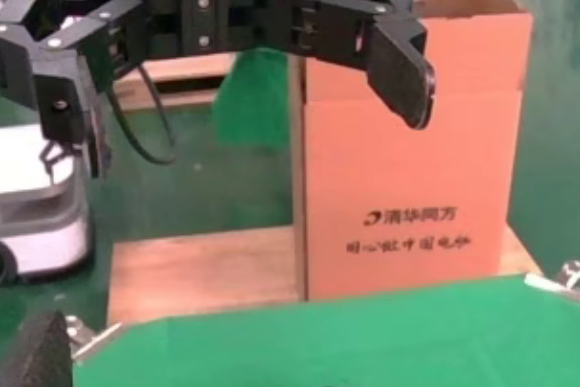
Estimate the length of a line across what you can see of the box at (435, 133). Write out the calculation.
Physical span ≈ 41.5 cm
Opposite edges: (294, 139), (517, 130)
Apparent span = √((517 - 294)² + (139 - 130)²) = 223 px
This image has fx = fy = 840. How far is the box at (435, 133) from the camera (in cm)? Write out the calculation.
Depth = focal length · physical span / apparent span = 840 · 41.5 / 223 = 156.3 cm
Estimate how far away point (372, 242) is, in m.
1.668
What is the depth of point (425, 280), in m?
1.733
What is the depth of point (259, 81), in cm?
221.8
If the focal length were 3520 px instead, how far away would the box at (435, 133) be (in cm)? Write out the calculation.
Depth = focal length · physical span / apparent span = 3520 · 41.5 / 223 = 655.1 cm
